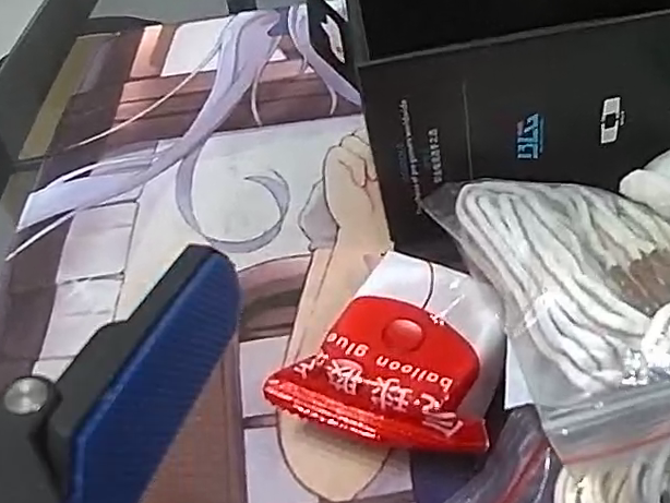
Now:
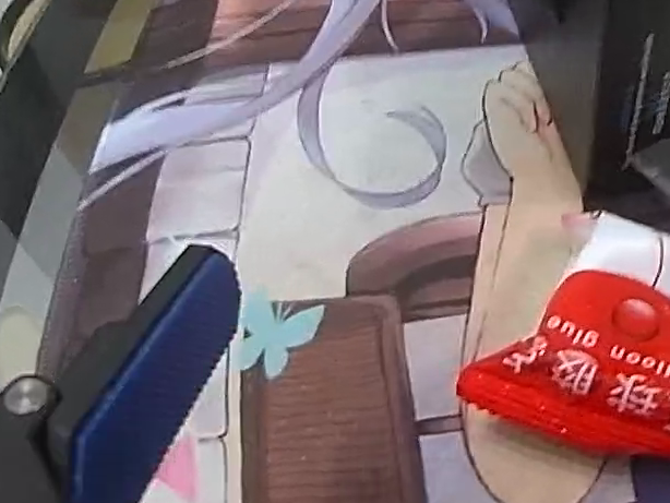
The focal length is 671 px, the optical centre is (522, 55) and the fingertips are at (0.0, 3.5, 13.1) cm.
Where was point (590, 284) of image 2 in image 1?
[367, 307]
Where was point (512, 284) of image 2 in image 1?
[328, 310]
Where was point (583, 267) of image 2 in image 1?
[363, 294]
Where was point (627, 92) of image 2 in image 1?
[398, 148]
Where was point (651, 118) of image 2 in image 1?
[429, 169]
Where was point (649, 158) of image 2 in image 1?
[434, 203]
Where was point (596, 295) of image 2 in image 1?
[370, 315]
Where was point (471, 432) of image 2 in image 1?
[284, 428]
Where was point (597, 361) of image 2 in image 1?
[362, 368]
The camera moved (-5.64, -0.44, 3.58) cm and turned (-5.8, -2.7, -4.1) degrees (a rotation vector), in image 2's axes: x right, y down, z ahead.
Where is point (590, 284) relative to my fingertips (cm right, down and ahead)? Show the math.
In image 1: (367, 307)
Lens distortion: too large to triangulate
Depth: about 15.3 cm
Right of the camera: about 1.6 cm
Down from the camera: about 5.5 cm
Offset = (right, down, depth) - fingertips = (1.6, 5.5, 15.3) - (0.0, 3.5, 13.1) = (1.6, 2.0, 2.2) cm
Is that point where the fingertips would close? no
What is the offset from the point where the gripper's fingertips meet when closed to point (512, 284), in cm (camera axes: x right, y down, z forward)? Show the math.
In image 1: (328, 310)
Lens distortion: too large to triangulate
Depth: about 17.7 cm
Right of the camera: about -0.3 cm
Down from the camera: about 6.3 cm
Offset = (right, down, depth) - fingertips = (-0.3, 6.3, 17.7) - (0.0, 3.5, 13.1) = (-0.3, 2.8, 4.6) cm
Is that point where the fingertips would close? no
